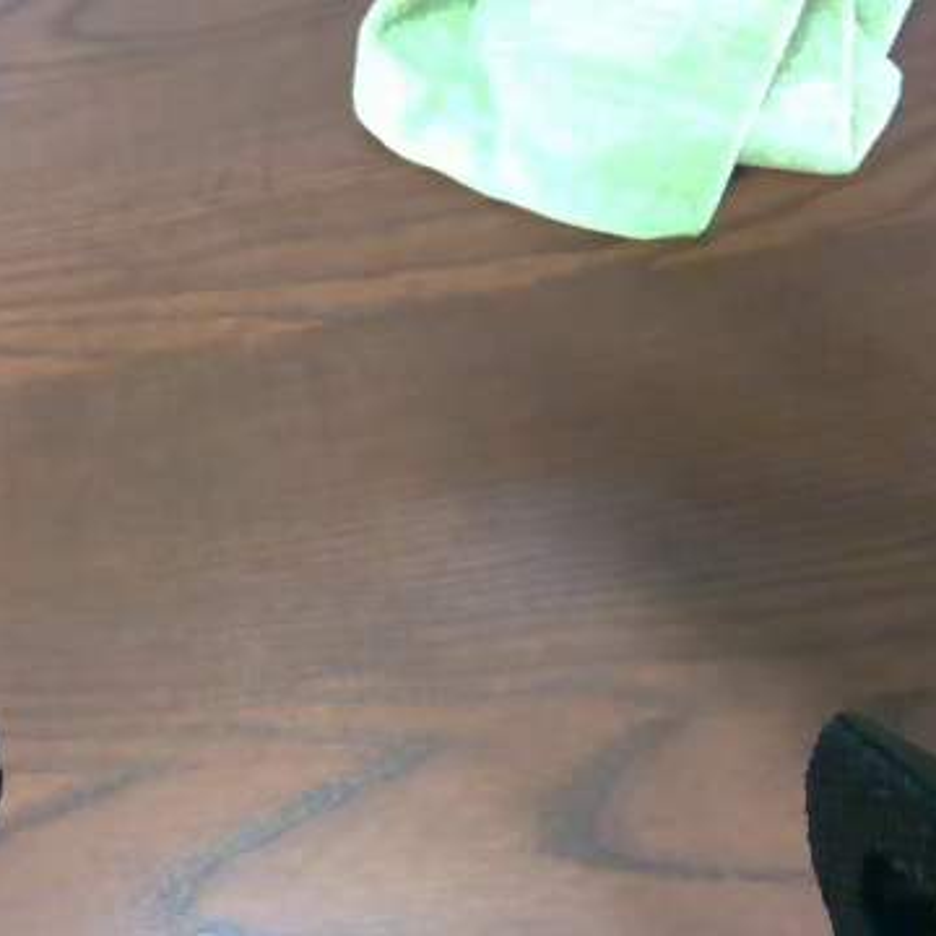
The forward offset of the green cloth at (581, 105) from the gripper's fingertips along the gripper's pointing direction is 32.1 centimetres.
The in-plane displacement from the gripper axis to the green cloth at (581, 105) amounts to 7.6 centimetres right and 6.2 centimetres up.
